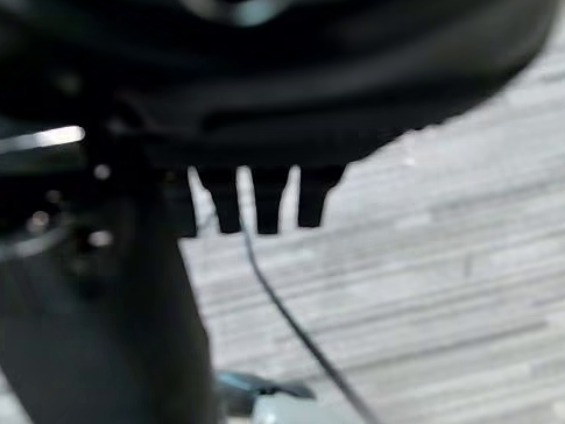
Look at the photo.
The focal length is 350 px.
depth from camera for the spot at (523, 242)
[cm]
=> The depth is 67.7 cm.
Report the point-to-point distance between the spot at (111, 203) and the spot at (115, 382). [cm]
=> Approximately 3.7 cm.
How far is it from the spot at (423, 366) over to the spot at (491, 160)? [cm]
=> It's about 41.5 cm.
